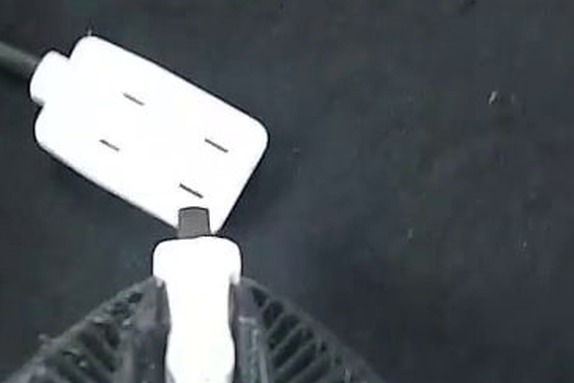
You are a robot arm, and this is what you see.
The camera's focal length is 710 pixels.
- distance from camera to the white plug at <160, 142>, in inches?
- 6.5 inches
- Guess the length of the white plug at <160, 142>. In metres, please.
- 0.056 metres
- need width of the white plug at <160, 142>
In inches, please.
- 1.2 inches
